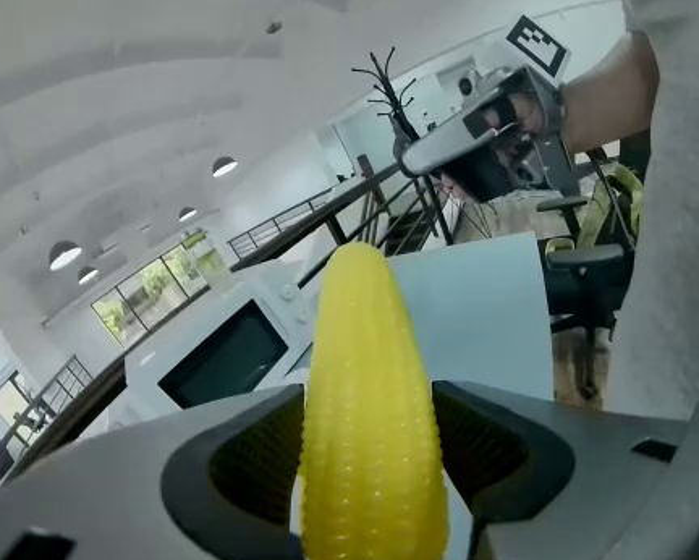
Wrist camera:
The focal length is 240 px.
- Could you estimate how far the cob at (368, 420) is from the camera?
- Approximately 91 mm
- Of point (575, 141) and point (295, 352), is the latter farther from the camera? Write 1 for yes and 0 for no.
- 1
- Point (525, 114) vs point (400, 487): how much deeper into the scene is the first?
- Approximately 71 mm
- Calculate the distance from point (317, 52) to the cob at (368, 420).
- Approximately 5068 mm
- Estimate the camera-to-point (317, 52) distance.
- Approximately 3217 mm
